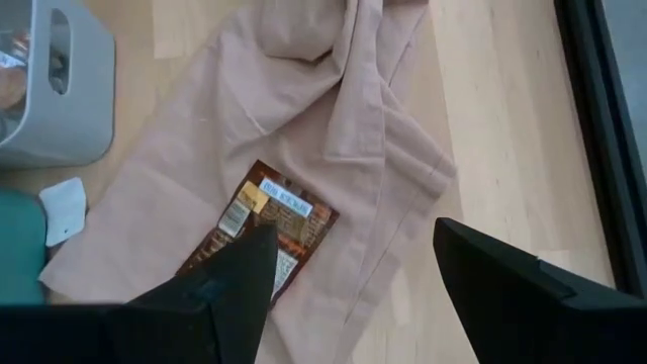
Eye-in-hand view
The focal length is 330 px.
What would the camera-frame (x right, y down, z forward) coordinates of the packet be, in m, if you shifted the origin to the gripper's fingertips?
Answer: (-0.032, 0.013, 0.130)
